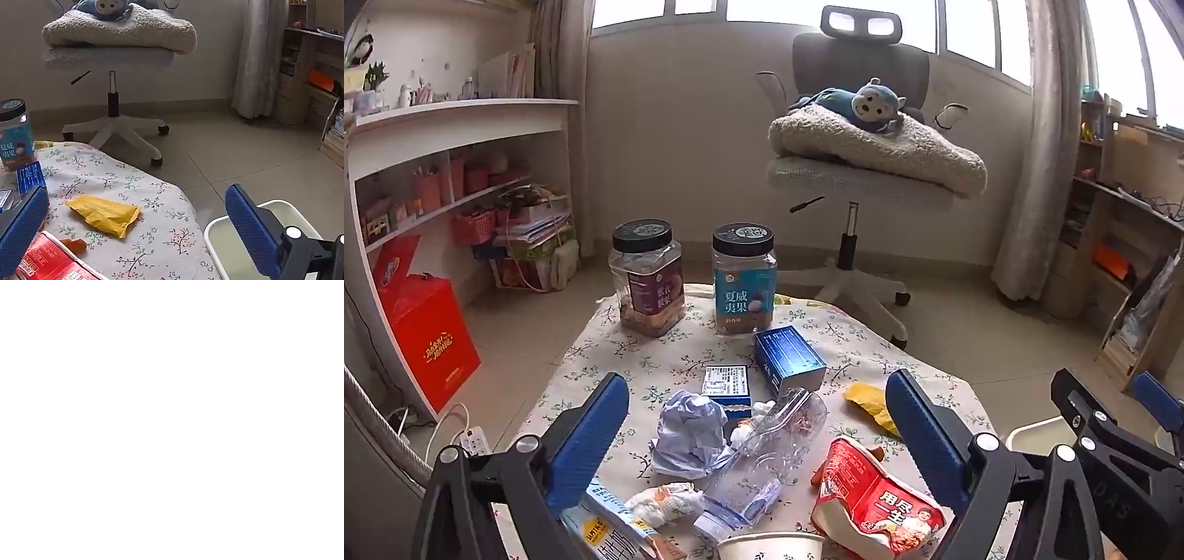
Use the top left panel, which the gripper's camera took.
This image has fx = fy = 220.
| real distance pixel x=189, y=206 to the yellow wrapper at pixel x=106, y=214 | 16.6 cm |
| the office chair at pixel x=117, y=51 depth (from camera) | 65.5 cm |
| viewer distance to the yellow wrapper at pixel x=106, y=214 | 35.0 cm |
| camera range to the white bin at pixel x=216, y=235 | 38.0 cm |
| depth reading for pixel x=18, y=11 | 85.9 cm |
| straight-line distance the office chair at pixel x=117, y=51 to the white bin at pixel x=216, y=235 | 60.2 cm |
| pixel x=189, y=206 observed depth | 42.6 cm |
| pixel x=132, y=268/pixel x=296, y=12 farther from lens | Pixel x=296, y=12 |
